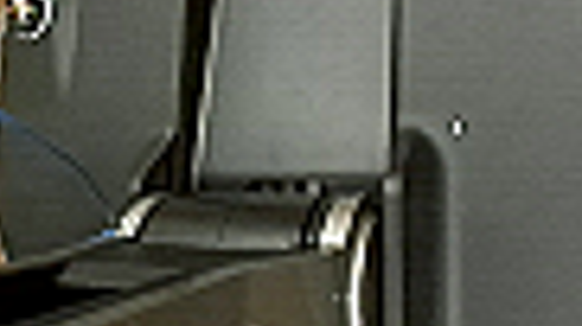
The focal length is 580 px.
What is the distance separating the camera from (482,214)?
38.6 cm

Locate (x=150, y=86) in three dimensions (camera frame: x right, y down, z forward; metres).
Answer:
(-0.125, -0.069, 0.518)

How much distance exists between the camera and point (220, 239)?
35.7 cm

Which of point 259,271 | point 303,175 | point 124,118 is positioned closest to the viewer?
point 259,271

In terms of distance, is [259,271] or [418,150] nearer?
[259,271]

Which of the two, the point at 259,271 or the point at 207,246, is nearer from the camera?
the point at 259,271

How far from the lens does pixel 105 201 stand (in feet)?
1.72

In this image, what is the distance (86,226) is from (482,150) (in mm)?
353

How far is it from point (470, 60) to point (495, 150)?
66 millimetres

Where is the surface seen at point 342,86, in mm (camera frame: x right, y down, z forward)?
(42, -63, 475)

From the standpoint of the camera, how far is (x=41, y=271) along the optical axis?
28.8cm

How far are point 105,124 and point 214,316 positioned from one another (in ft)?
1.10

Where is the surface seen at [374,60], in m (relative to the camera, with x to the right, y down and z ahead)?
(0.067, -0.083, 0.466)

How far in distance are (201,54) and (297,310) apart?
29.5 cm

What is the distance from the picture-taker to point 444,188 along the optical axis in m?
0.40

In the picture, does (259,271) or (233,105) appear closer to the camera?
(259,271)

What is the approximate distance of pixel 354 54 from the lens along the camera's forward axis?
47.6cm

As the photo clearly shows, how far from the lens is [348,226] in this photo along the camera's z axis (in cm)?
33.9

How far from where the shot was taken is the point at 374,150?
447mm

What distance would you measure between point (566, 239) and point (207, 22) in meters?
0.35

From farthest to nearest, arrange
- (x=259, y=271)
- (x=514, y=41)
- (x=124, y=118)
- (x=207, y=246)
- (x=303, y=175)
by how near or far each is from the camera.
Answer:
1. (x=124, y=118)
2. (x=303, y=175)
3. (x=514, y=41)
4. (x=207, y=246)
5. (x=259, y=271)

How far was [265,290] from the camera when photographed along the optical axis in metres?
0.28

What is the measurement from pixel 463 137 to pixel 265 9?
22.5cm
